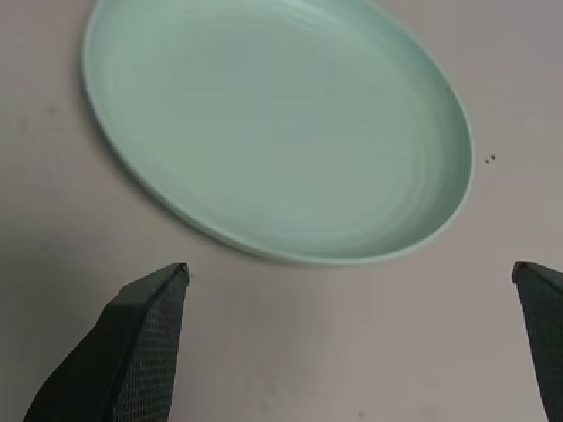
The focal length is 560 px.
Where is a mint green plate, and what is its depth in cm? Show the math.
Location: (278, 101)
Edges: (87, 29), (465, 191)
Apparent size = sqrt((465 - 87)^2 + (191 - 29)^2) = 411 px
True size ≈ 18.2 cm
Distance from the camera = focal length * true size / apparent size = 560 * 18.2 / 411 = 24.8 cm
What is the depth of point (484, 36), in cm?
36.1
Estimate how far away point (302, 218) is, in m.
0.243
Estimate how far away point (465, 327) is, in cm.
24.2
